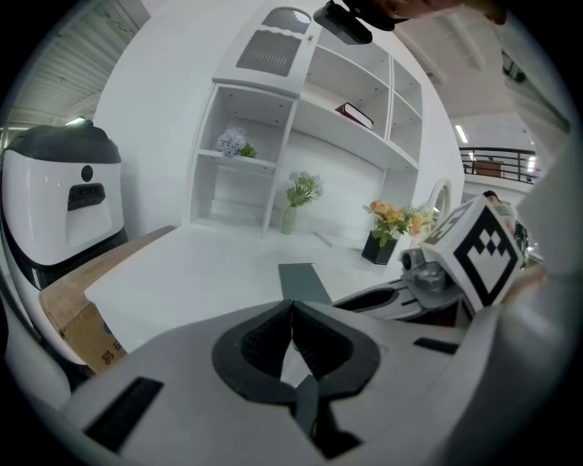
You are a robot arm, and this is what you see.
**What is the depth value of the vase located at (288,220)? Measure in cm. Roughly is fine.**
The camera is 60 cm from the vase located at (288,220).

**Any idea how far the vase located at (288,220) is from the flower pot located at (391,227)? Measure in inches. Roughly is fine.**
My estimate is 16 in.

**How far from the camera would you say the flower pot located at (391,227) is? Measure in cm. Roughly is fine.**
Depth: 41 cm.

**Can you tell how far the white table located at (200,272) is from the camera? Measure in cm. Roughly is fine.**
The white table located at (200,272) sits about 24 cm away.

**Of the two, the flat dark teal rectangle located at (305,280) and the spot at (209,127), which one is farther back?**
the spot at (209,127)

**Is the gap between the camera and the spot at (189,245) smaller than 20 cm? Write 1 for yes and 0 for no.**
0

